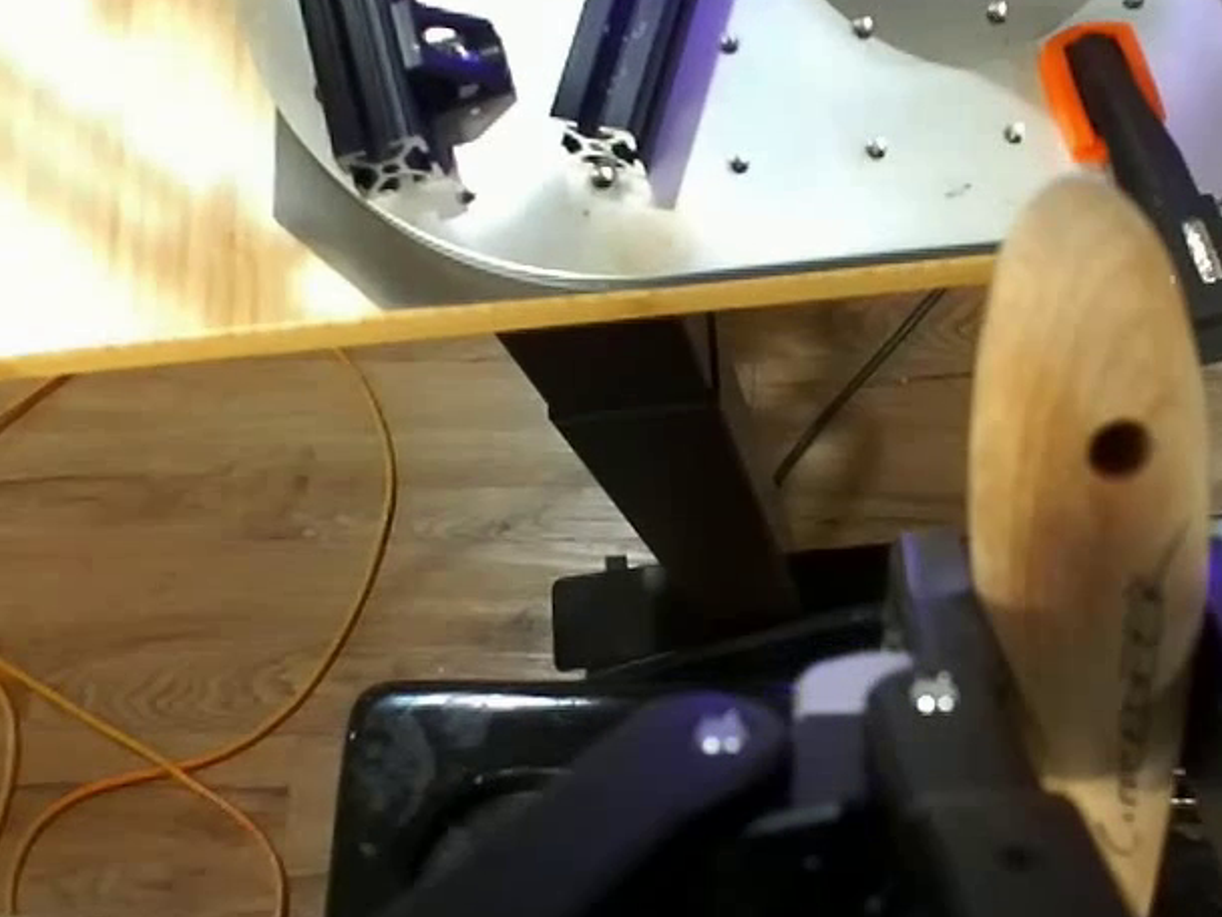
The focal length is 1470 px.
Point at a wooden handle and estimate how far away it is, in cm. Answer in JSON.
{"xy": [1090, 437], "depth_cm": 13.7}
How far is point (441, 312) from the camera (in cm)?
43.2
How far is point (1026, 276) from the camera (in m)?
0.14
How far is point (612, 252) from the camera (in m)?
0.42
